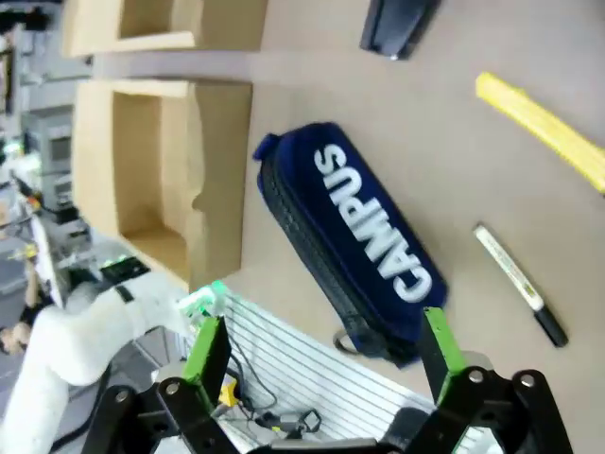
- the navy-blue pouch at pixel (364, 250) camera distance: 11 in.
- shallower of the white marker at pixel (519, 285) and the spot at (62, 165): The white marker at pixel (519, 285).
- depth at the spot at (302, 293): 16 in.
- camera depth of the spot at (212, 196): 14 in.
